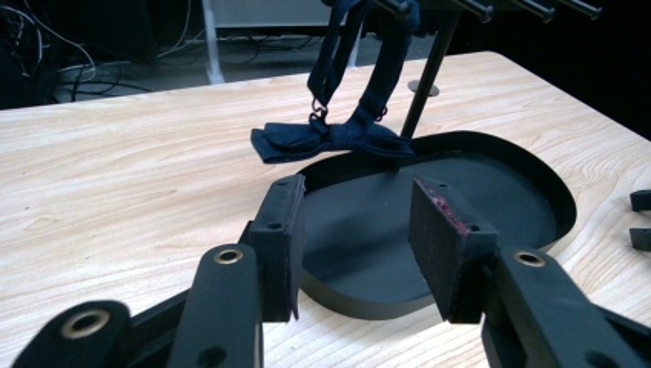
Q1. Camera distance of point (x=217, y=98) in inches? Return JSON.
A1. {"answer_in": 16.5}

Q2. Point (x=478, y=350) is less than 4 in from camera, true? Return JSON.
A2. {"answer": false}

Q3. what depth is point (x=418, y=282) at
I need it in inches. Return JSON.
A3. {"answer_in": 10.6}

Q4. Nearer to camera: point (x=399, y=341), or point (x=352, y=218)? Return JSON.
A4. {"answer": "point (x=399, y=341)"}

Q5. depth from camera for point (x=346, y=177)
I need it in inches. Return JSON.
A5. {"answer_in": 13.4}

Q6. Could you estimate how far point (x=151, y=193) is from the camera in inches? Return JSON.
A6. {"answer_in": 11.9}

